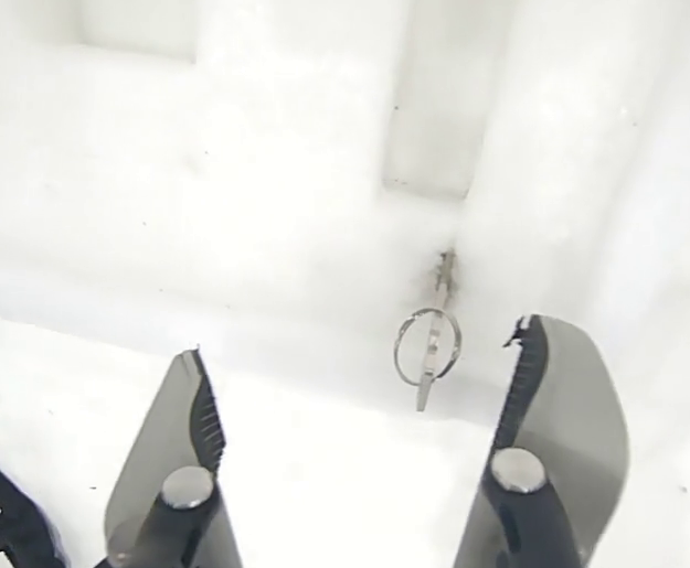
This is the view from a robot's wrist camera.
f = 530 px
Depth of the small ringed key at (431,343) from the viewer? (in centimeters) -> Roughly 15 cm
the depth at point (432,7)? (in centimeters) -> Roughly 12 cm
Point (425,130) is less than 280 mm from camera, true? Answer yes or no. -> Yes
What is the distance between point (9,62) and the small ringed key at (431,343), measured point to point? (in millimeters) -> Roughly 133 mm
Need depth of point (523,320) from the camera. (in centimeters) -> Roughly 14 cm
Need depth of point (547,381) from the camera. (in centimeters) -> Roughly 10 cm
